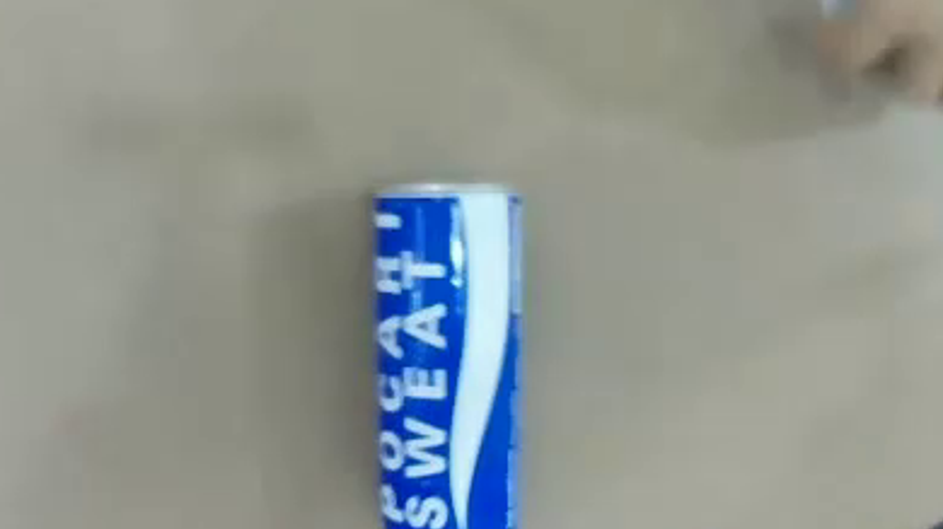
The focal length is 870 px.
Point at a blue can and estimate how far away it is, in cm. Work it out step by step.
Location: (446, 368)
Edge pixels: (375, 370), (521, 370)
Size in pixels = 521 - 375 = 146 px
Physical size ≈ 5.2 cm
Distance from the camera = focal length × physical size / size in pixels = 870 × 5.2 / 146 = 31.0 cm
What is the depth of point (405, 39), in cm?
32.6
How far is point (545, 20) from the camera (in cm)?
34.0
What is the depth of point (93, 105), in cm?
29.9
